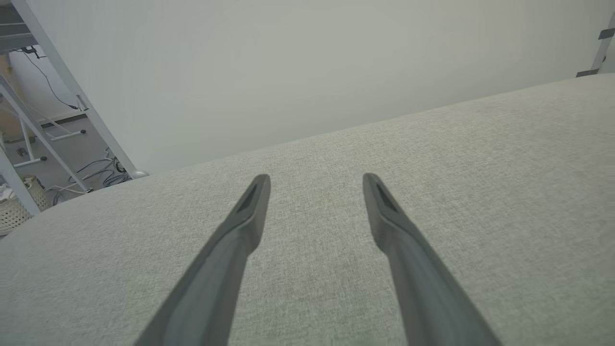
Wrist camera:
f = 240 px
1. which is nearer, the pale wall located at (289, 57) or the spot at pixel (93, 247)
The spot at pixel (93, 247)
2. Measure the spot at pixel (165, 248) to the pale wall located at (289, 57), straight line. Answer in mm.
419 mm
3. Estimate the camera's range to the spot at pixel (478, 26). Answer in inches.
18.7 in
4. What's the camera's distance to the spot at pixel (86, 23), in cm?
42.3 cm
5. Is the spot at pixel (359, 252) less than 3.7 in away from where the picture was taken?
No
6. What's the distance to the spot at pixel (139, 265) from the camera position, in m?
0.187 m
